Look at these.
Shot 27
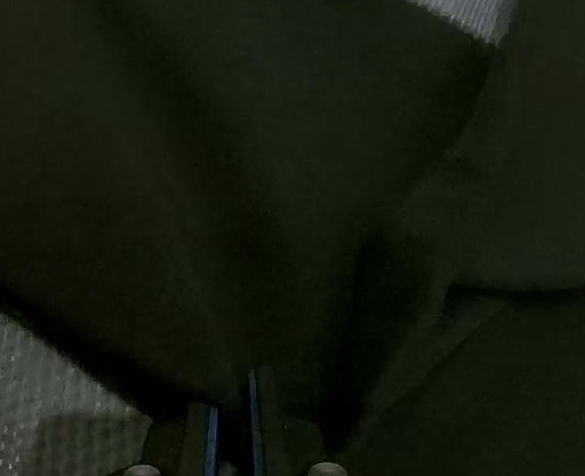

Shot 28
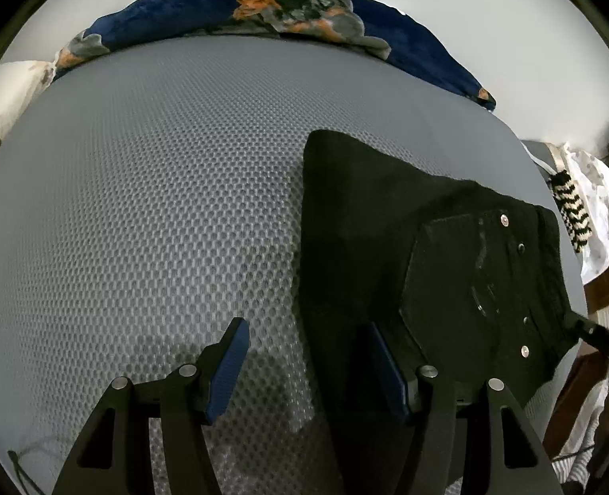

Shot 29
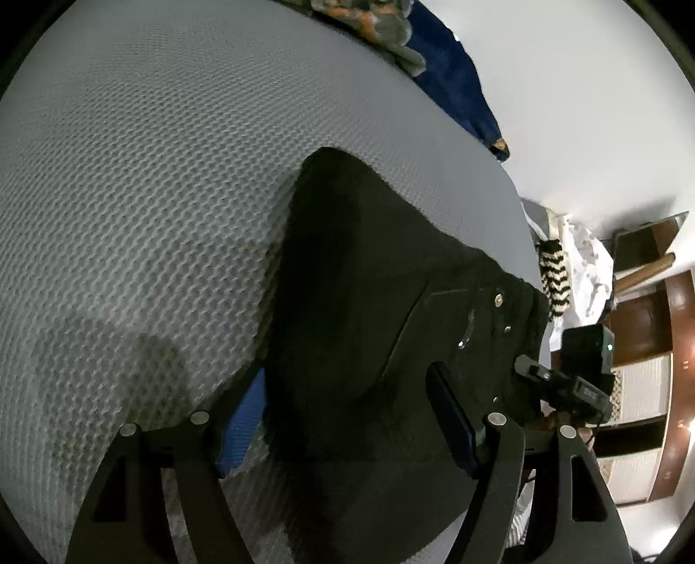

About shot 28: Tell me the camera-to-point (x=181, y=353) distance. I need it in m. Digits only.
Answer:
0.102
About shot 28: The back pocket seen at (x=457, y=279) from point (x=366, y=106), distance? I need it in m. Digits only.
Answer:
0.215
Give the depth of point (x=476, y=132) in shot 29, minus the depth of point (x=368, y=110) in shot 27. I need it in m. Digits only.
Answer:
0.288
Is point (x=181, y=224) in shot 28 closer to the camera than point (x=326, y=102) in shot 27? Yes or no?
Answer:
Yes.
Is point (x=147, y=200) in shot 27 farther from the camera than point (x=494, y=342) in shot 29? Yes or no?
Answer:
No.
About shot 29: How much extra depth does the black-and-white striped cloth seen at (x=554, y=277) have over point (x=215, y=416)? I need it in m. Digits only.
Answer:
0.624
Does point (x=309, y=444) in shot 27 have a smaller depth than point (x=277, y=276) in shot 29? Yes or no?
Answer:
Yes.
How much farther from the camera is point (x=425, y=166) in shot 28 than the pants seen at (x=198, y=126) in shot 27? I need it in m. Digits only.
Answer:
0.060
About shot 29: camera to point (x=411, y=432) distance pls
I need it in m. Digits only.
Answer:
0.141
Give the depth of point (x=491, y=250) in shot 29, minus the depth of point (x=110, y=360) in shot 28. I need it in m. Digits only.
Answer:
0.263
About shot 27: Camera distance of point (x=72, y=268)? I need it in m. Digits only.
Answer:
0.136
